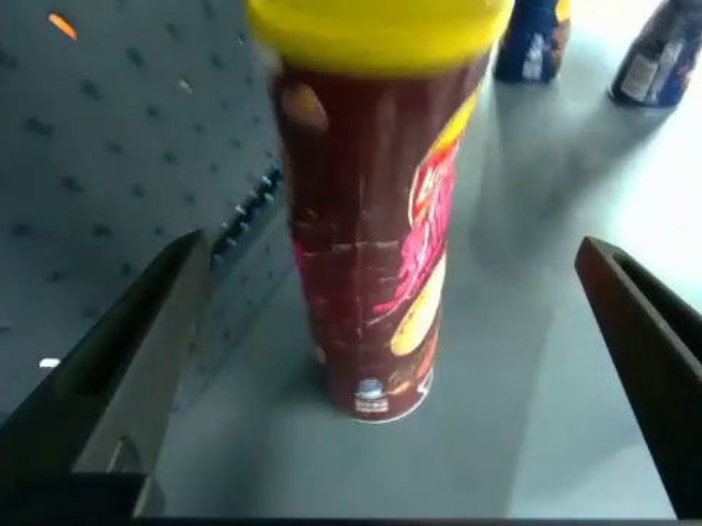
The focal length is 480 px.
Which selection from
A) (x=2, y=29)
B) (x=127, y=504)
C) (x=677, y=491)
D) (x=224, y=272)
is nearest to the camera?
(x=127, y=504)

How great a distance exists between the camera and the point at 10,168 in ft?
0.45

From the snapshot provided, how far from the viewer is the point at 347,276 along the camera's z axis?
0.507 ft

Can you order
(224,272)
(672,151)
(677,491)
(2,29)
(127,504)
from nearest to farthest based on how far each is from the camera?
(127,504)
(677,491)
(2,29)
(224,272)
(672,151)

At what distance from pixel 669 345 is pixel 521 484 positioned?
176 millimetres

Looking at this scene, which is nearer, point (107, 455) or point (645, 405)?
point (107, 455)

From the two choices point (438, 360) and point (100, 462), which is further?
point (438, 360)

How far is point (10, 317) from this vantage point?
0.15 meters

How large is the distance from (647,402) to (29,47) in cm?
17.6

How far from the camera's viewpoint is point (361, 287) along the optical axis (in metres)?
0.16

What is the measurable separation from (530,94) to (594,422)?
35.8 centimetres

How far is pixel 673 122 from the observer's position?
453 millimetres

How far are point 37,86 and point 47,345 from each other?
0.08m

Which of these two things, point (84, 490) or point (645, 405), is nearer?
point (84, 490)

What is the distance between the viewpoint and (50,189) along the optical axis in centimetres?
15.0

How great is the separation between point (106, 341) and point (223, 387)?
19.3 centimetres

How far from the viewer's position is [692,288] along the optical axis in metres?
0.31

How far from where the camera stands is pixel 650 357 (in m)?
0.10

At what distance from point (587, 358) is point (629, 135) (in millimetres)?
263

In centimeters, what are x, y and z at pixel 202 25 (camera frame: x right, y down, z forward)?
(-5.9, -9.4, 19.4)

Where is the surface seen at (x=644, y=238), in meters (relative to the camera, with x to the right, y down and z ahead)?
(0.213, -0.018, 0.347)

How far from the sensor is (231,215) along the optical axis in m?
0.25

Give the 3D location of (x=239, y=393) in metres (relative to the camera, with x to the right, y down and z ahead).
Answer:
(-0.062, 0.073, 0.269)
